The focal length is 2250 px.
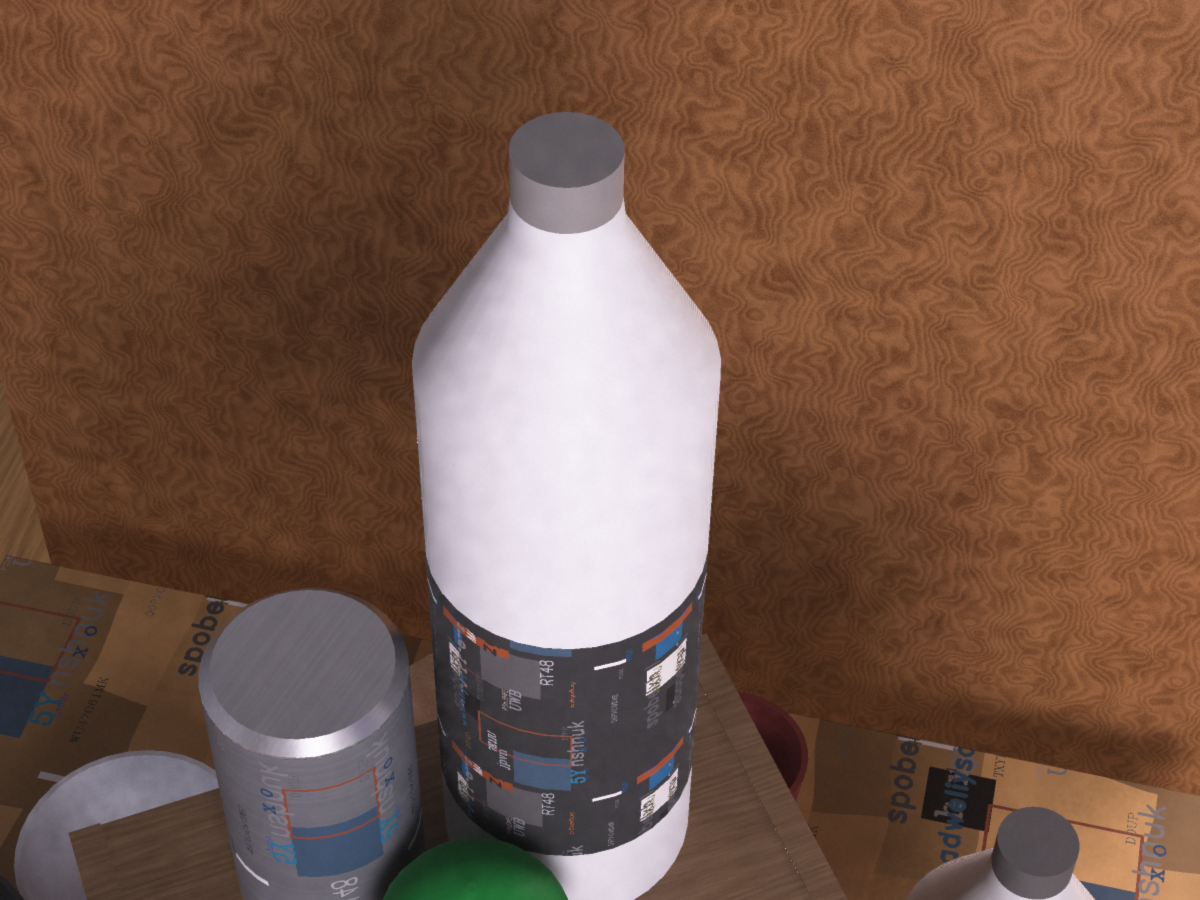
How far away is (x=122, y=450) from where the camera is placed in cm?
130.8

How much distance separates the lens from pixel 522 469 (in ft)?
2.01

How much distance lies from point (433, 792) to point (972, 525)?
1.484 ft

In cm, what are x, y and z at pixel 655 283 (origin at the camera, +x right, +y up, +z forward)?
(1.5, 4.5, 61.1)

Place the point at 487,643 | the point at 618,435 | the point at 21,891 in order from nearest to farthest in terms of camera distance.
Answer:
the point at 618,435
the point at 487,643
the point at 21,891

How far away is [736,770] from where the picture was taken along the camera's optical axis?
0.83 meters

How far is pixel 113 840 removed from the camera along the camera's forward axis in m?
0.80

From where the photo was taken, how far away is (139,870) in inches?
31.34

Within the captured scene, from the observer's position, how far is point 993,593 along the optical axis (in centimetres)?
121.8

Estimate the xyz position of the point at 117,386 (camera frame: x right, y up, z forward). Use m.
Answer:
(-0.271, 0.036, 1.266)

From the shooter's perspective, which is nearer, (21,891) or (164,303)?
(21,891)

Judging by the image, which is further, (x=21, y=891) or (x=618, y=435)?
(x=21, y=891)

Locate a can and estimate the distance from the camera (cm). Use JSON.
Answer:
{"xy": [313, 746], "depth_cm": 68.8}

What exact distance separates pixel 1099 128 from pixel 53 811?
62.2cm

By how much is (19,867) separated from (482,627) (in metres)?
0.54

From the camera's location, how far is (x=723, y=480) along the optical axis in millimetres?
1203

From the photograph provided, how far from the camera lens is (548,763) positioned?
0.71m

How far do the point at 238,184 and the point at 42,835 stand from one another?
0.35 meters
